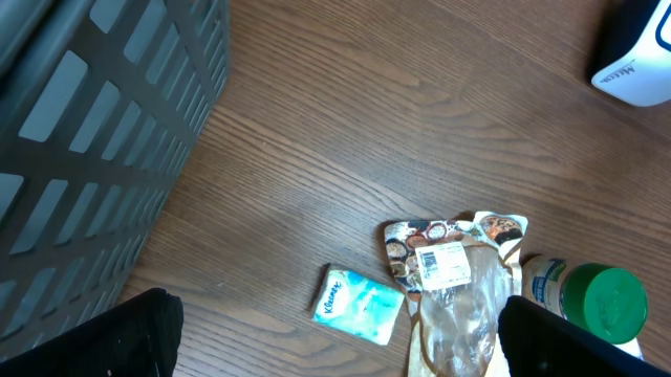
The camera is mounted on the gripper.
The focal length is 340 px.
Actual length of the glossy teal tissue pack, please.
75 mm.
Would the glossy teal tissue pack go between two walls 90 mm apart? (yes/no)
Yes.
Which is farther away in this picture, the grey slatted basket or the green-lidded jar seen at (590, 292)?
The green-lidded jar.
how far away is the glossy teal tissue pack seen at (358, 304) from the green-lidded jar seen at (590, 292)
200 mm.
